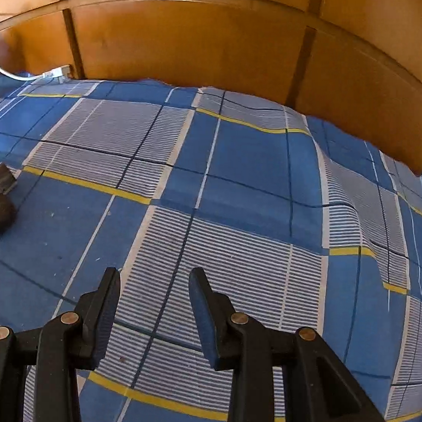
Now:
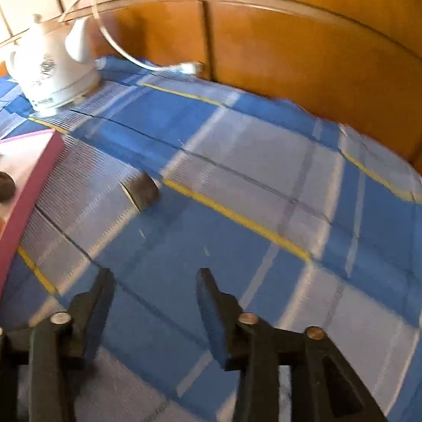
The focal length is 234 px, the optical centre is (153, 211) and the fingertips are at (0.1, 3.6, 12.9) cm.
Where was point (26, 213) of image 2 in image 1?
out of view
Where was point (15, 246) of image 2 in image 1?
out of view
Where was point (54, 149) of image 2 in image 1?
out of view
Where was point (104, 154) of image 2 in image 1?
out of view
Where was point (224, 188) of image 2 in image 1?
[70, 162]
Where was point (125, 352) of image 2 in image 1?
out of view
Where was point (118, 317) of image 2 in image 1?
out of view
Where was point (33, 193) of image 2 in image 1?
out of view
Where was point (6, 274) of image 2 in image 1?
out of view
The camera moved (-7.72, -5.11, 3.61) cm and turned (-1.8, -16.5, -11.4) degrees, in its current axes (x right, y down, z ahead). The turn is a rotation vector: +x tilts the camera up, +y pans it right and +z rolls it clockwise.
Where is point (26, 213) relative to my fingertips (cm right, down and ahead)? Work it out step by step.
In image 1: out of view, so can't triangulate
Estimated depth ≈ 23.7 cm
Right of the camera ≈ -14.4 cm
Down from the camera ≈ 0.2 cm
From the fingertips = (right, down, depth) - fingertips = (-14.4, 0.2, 23.7) - (0.1, 3.6, 12.9) = (-14.5, -3.4, 10.8) cm
Would the fingertips close on that exact spot? no
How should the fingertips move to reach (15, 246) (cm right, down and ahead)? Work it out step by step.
In image 1: out of view, so can't triangulate
Estimated depth ≈ 22.0 cm
Right of the camera ≈ -15.0 cm
Down from the camera ≈ 3.9 cm
From the fingertips = (right, down, depth) - fingertips = (-15.0, 3.9, 22.0) - (0.1, 3.6, 12.9) = (-15.1, 0.3, 9.1) cm
Would the fingertips close on that exact spot? no
